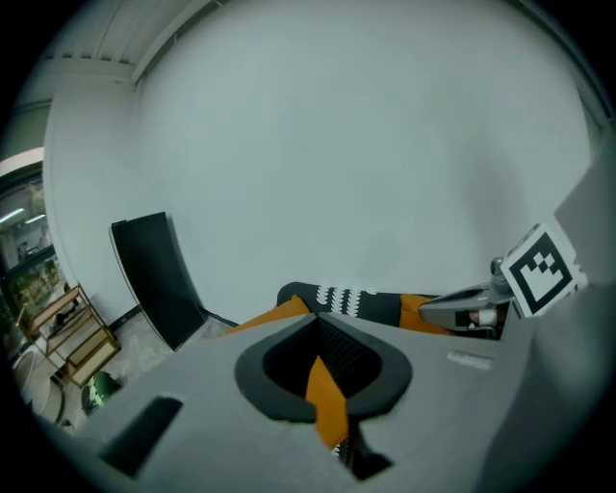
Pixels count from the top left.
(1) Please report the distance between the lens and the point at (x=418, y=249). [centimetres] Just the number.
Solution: 47.2
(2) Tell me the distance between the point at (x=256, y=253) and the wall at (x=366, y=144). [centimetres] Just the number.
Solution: 64.5
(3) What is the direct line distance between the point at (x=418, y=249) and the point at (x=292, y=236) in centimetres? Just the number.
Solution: 49.7
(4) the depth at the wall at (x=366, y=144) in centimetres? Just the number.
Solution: 40.3
